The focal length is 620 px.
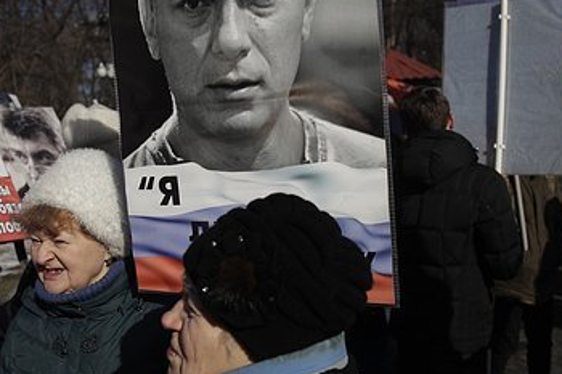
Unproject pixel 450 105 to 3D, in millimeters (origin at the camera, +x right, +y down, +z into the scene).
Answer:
(827, -404, 3153)

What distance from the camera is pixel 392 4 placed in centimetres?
2333

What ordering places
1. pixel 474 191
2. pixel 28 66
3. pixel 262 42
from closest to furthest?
pixel 262 42 < pixel 474 191 < pixel 28 66

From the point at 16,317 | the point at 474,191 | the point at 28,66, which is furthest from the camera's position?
the point at 28,66

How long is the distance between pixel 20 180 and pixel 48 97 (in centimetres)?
1270

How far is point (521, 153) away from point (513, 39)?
52 cm

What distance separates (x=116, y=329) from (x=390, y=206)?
0.94 metres

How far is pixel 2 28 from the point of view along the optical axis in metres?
17.9

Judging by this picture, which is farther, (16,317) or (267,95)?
(16,317)

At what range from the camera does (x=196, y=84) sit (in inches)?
73.5

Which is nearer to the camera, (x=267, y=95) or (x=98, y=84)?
(x=267, y=95)

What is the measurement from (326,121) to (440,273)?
1644 mm

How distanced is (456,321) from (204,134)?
182 cm

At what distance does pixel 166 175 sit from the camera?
1.99 metres

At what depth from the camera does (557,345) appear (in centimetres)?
577

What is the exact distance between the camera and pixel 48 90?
55.8ft

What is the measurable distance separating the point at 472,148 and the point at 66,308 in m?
2.08

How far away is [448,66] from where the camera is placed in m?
3.22

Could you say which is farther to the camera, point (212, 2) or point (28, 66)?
point (28, 66)

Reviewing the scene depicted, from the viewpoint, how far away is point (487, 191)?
305 cm

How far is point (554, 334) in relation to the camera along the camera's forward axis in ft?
19.7

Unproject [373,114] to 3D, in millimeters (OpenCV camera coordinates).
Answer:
(242, -192, 1681)

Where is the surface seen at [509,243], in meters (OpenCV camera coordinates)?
(1.08, 0.27, 3.08)
